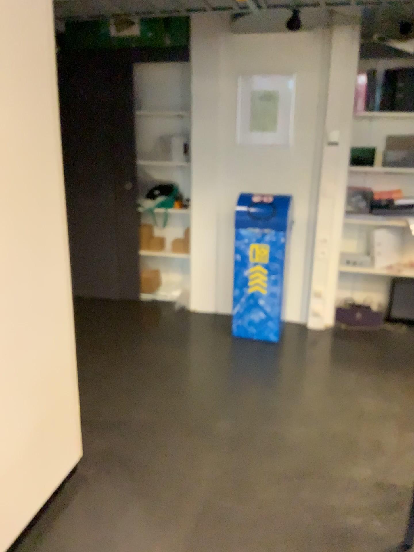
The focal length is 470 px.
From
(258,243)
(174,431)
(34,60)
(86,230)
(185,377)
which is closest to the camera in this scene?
(34,60)

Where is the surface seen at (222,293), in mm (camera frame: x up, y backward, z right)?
(-161, -4008, 121)

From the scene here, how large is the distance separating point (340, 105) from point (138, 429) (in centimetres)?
263

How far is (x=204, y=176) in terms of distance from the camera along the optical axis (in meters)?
3.77

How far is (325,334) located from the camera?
145 inches

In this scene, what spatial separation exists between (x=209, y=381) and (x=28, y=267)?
1.60m

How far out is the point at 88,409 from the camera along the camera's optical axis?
2564 millimetres

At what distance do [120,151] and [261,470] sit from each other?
2.85 meters

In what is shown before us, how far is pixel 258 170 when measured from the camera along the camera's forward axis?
3668 millimetres

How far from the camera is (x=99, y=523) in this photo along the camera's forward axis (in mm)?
1828

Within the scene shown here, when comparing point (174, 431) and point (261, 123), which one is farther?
point (261, 123)

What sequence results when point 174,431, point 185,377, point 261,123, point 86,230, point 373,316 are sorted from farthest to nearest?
point 86,230 > point 373,316 > point 261,123 > point 185,377 > point 174,431

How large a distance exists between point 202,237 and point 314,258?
937 millimetres

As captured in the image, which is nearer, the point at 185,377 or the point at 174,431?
the point at 174,431

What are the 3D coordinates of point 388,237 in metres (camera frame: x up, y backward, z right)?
(0.30, -3.77, 1.45)

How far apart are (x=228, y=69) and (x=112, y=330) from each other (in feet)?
7.16

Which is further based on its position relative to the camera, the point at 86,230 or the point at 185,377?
the point at 86,230

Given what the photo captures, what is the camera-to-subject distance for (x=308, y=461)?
2197 mm

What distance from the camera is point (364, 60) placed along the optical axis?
334cm

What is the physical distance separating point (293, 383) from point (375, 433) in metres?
0.61

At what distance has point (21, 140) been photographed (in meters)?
1.53

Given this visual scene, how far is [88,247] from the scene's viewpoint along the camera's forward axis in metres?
4.28

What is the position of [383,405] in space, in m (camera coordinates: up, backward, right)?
(-0.75, -2.67, 1.00)
